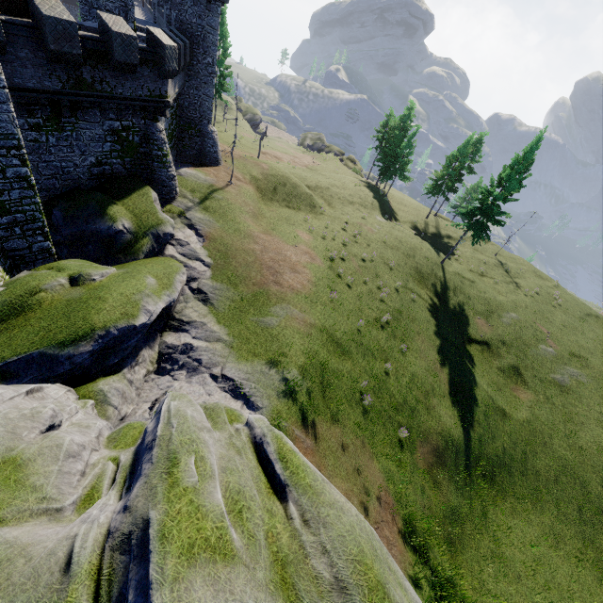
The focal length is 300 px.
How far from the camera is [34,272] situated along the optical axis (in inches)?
546

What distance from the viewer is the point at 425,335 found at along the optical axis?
27.1 metres

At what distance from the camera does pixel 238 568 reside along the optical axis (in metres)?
3.46

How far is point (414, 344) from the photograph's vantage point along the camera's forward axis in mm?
25594

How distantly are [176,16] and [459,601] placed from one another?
4224cm

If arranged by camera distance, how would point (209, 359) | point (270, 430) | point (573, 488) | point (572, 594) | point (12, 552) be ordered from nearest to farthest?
point (12, 552) → point (270, 430) → point (209, 359) → point (572, 594) → point (573, 488)

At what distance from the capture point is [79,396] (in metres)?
11.2

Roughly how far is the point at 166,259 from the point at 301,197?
19548mm

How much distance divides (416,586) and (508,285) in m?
37.9

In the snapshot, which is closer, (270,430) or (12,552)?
(12,552)

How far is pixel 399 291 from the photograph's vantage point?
29344 mm

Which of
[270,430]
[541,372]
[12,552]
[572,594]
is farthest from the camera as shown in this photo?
[541,372]

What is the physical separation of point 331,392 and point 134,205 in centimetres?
1748

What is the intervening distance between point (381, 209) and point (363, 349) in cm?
2835

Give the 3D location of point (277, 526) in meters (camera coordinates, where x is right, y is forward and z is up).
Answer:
(-0.35, 4.36, -3.25)

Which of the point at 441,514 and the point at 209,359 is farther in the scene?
the point at 441,514

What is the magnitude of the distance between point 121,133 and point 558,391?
41.3 m

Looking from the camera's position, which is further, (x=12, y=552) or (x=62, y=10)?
(x=62, y=10)

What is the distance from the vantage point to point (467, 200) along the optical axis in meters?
62.3

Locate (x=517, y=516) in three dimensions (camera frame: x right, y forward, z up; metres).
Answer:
(14.60, 20.36, -14.54)

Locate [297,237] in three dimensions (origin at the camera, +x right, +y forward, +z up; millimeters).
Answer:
(-378, 26891, 5672)

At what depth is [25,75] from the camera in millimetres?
14641

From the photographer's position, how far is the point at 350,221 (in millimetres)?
35531
